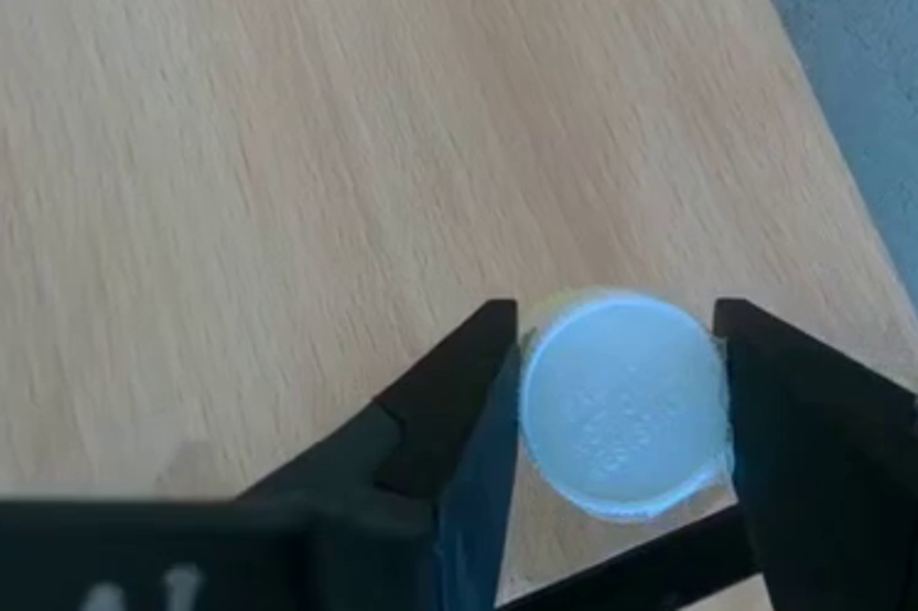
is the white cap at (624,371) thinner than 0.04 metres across Yep
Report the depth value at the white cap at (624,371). That's 9.5 centimetres.
